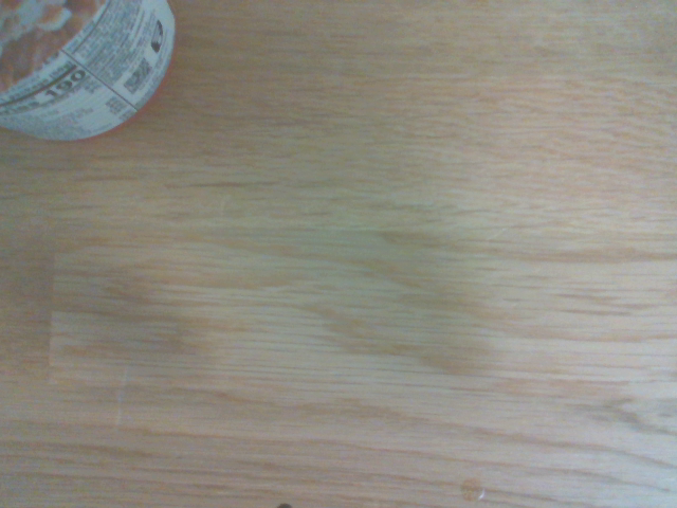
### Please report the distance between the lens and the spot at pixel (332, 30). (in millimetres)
222 millimetres

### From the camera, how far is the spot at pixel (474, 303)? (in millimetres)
219 millimetres

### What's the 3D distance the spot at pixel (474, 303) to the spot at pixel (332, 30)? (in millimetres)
106 millimetres

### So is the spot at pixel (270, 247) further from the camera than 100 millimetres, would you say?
Yes

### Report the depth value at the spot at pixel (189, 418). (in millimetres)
221 millimetres

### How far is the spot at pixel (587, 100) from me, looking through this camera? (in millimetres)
220 millimetres

